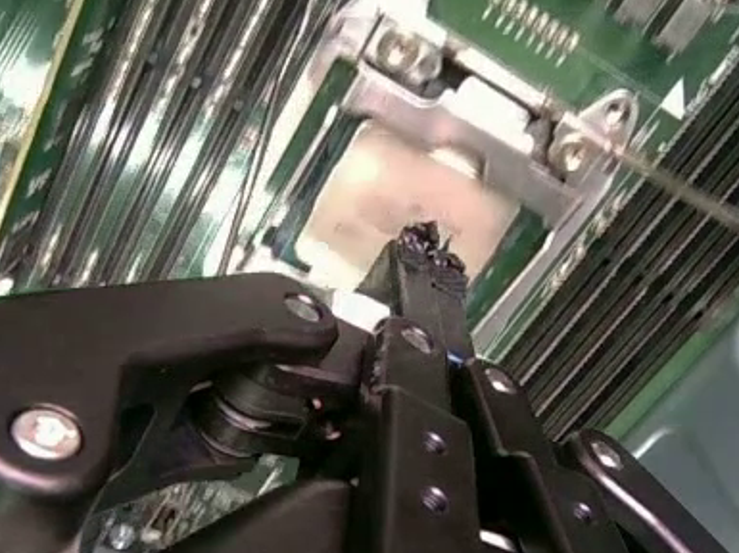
The z-distance from the camera to the surface at (342, 198) is 176 mm.
The vector from the cpu cover near (484, 112) to the pale dull square near (379, 200) has a length of 30 mm.
In camera coordinates, the pale dull square near (379, 200) has a depth of 176 mm.
The surface at (384, 550) appears at a camera distance of 71 mm.
